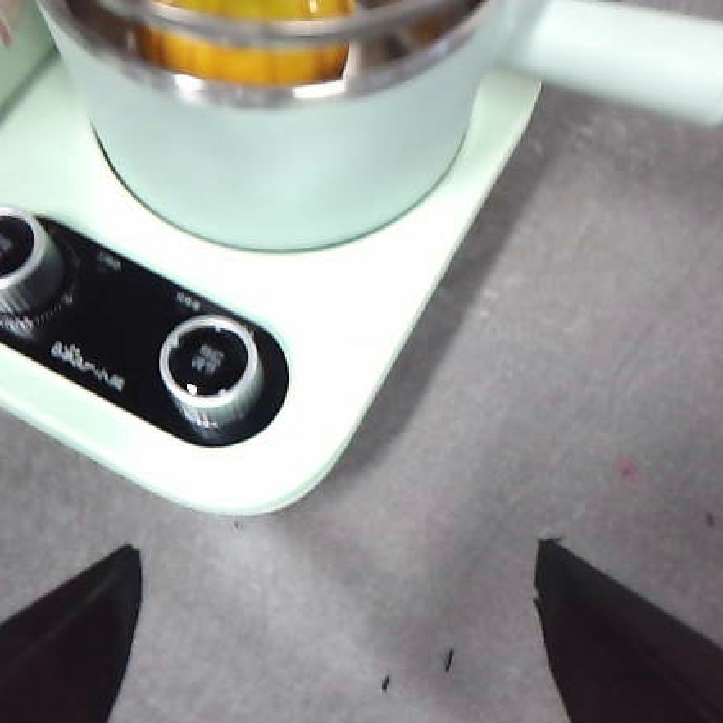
Q: Next target the pumpkin @ [253, 64]: what gripper-frame move gets the fingertips there? Use millimeters.
A: The fingertips need to go 23 millimetres left, 82 millimetres up and 115 millimetres forward.
Q: The steamer @ [291, 156]: nearer than 260 millimetres to the end effector's fingertips?
A: yep
